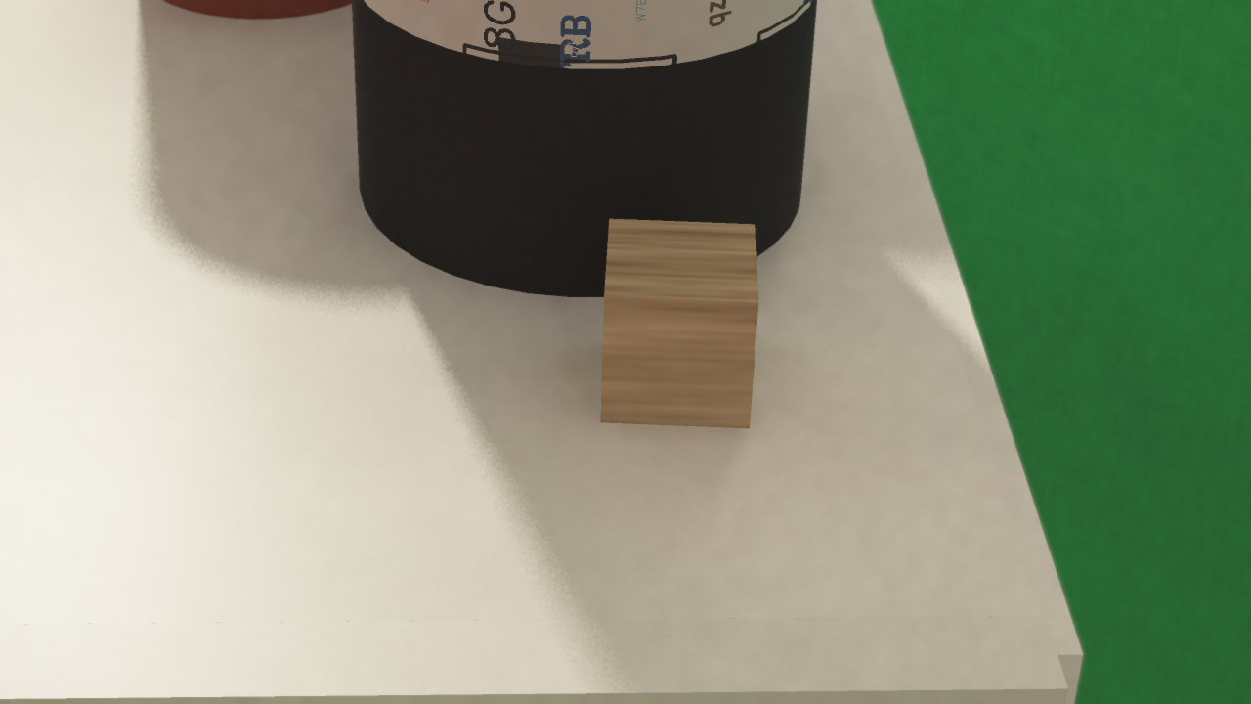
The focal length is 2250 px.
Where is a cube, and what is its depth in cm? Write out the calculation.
Pixel: (679, 324)
Edges: (676, 424), (684, 222)
Size in the image = sqrt((684 - 676)^2 + (424 - 222)^2) = 202 px
Actual size ≈ 3.0 cm
Depth = focal length * actual size / size in the image = 2250 * 3.0 / 202 = 33.4 cm
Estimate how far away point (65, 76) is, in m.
0.415
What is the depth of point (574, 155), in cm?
34.2
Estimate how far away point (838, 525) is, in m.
0.309
